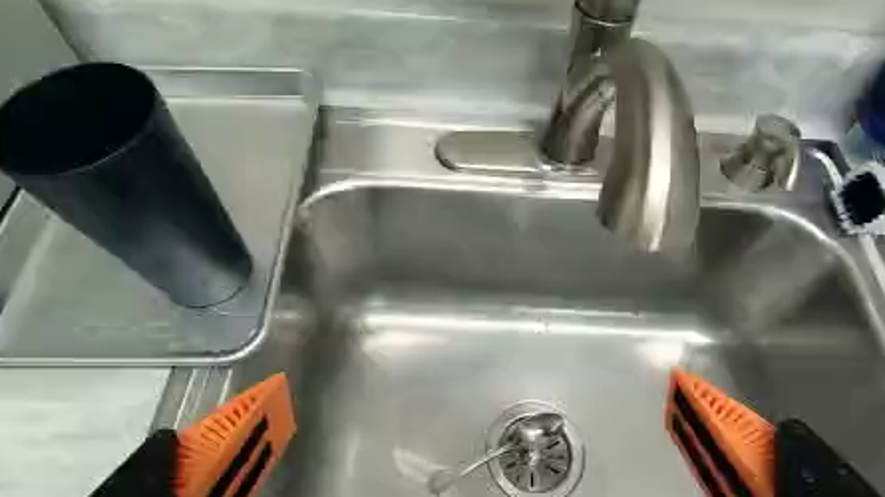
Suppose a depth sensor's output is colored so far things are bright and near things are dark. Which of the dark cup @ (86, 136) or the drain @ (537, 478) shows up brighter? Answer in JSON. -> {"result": "the drain"}
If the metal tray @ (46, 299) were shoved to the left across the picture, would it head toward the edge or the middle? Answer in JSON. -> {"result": "the edge"}
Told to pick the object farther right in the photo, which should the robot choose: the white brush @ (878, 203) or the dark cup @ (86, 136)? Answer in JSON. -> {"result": "the white brush"}
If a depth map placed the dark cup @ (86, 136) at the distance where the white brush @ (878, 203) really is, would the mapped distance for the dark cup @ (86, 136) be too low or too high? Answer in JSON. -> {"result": "too high"}
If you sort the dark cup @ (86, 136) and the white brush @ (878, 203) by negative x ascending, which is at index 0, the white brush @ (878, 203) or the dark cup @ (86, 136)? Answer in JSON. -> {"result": "the white brush"}
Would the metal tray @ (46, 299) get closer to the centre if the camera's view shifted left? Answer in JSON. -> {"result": "yes"}
